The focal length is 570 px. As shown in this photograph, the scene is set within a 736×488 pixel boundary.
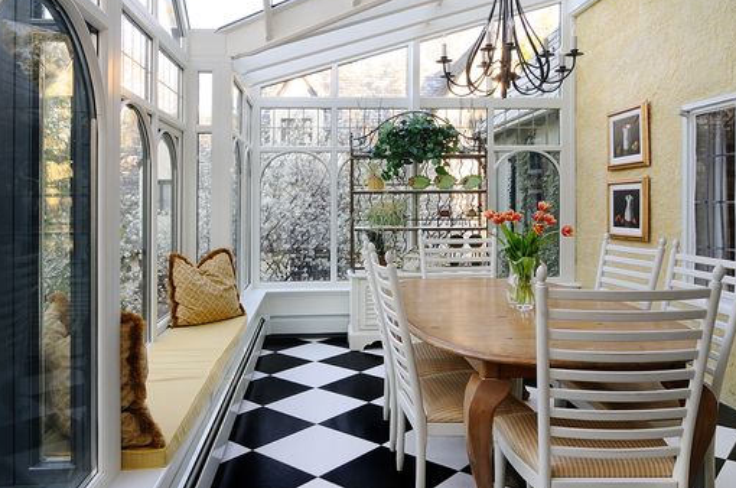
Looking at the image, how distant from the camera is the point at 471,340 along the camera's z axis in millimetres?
2010

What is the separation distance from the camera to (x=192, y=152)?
12.8ft

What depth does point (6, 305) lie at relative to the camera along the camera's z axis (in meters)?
1.20

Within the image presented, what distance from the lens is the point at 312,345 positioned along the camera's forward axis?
16.0 feet

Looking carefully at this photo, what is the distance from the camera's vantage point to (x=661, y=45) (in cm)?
416

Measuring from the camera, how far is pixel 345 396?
3559 millimetres

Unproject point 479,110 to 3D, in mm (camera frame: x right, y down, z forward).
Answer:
(1068, -1269, 5526)

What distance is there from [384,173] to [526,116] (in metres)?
1.58

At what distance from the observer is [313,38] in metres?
4.89

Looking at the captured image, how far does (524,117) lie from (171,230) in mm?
3570

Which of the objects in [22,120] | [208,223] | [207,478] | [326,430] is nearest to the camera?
[22,120]

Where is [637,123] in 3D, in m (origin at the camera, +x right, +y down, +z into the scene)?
(2.08, -0.92, 4.47)

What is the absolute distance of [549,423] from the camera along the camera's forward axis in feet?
5.34

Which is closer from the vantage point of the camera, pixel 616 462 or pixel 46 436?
pixel 46 436

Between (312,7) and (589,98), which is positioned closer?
(312,7)

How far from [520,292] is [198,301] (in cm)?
192

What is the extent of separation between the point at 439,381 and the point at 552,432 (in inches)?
34.6

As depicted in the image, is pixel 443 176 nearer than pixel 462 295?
No

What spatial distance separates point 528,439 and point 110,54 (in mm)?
1734

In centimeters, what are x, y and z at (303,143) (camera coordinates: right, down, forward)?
(-61, -94, 541)

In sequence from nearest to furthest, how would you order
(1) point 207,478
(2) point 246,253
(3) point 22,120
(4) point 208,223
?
1. (3) point 22,120
2. (1) point 207,478
3. (4) point 208,223
4. (2) point 246,253

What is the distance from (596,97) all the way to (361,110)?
2108 mm

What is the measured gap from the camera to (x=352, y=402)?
3.45m
